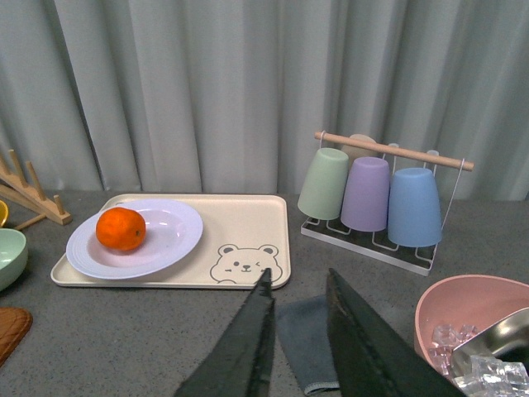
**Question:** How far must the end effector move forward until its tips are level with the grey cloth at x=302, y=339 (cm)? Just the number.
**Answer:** 19.9

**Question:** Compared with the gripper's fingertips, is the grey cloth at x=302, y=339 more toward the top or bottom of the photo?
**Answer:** bottom

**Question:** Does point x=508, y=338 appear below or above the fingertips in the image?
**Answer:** below

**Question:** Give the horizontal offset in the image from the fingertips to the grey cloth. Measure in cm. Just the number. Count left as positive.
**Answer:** -3.9

